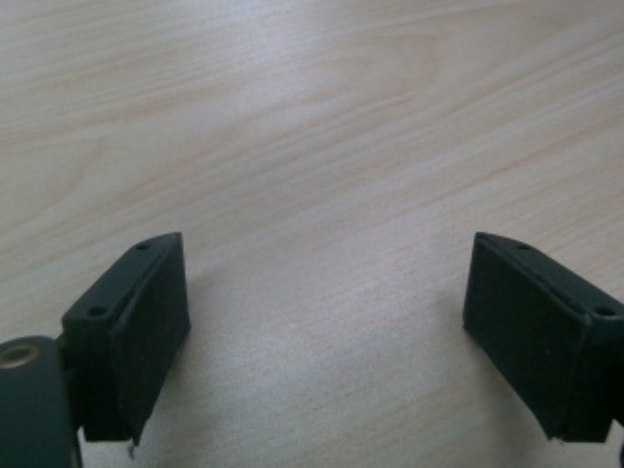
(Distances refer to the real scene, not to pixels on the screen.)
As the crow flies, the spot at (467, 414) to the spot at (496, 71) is 119mm.
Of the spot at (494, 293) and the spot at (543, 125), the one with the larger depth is the spot at (543, 125).
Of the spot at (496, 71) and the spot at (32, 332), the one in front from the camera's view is the spot at (32, 332).
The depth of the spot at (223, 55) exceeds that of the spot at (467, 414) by 56mm.
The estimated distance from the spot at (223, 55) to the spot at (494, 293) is 123mm.
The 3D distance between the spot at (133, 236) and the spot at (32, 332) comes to 34mm.
